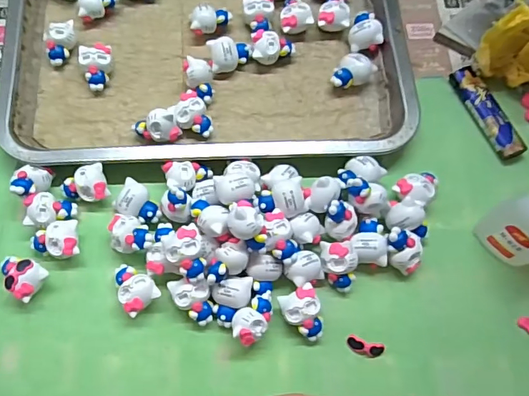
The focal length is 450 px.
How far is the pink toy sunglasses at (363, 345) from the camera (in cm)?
29.3
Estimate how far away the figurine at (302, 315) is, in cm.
29.3
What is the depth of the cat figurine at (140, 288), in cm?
30.0
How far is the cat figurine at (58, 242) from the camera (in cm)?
31.0
